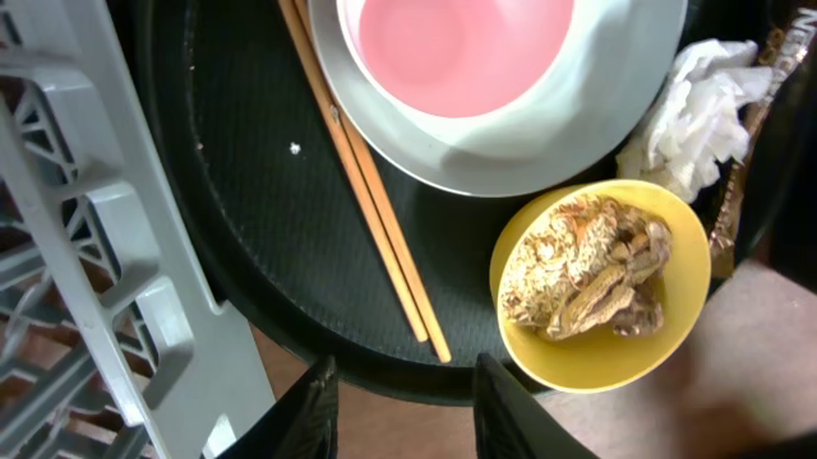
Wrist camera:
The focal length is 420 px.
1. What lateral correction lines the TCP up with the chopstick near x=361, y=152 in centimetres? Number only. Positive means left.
2.4
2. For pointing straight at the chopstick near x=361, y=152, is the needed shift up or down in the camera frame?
up
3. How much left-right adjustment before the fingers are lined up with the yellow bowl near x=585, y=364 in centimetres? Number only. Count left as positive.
-10.4
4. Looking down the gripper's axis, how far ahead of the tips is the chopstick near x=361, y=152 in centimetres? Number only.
14.3
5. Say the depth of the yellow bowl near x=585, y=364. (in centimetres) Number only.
24.3
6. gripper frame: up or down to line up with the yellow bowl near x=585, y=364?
down
